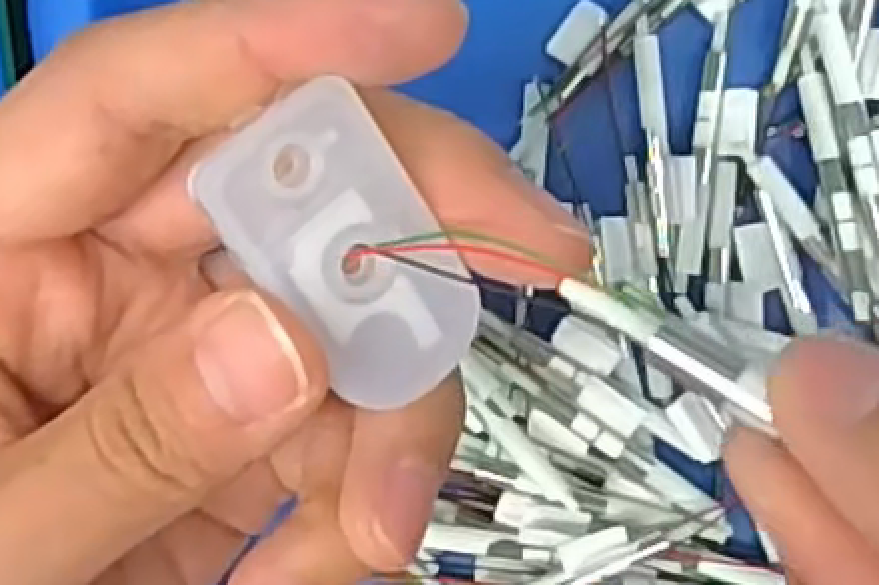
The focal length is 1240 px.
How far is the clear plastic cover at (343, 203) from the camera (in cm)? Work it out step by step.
Edge pixels: (257, 115), (431, 393)
Real size ≈ 3.6 cm
Apparent size = sqrt((431 - 257)^2 + (393 - 115)^2) = 328 px
Distance = focal length * real size / apparent size = 1240 * 3.6 / 328 = 13.6 cm
